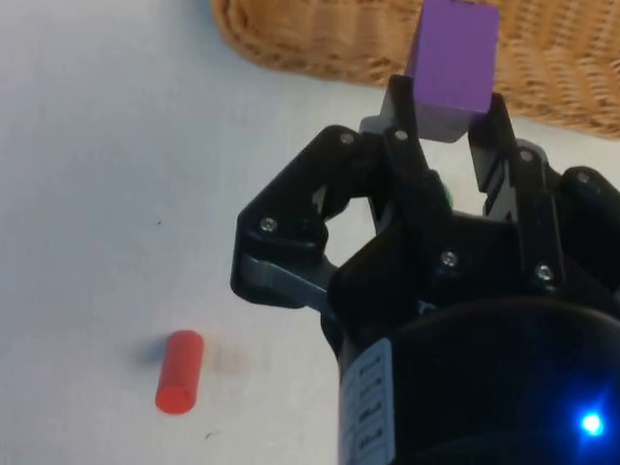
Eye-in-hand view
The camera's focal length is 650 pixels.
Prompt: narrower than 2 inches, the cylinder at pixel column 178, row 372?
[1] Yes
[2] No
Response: 1

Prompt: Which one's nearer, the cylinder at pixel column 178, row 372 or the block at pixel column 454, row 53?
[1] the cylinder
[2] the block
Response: 2

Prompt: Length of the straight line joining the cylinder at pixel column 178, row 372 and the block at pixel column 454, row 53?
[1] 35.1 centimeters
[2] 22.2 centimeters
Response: 1

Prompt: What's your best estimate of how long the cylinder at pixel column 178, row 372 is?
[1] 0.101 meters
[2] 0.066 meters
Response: 2

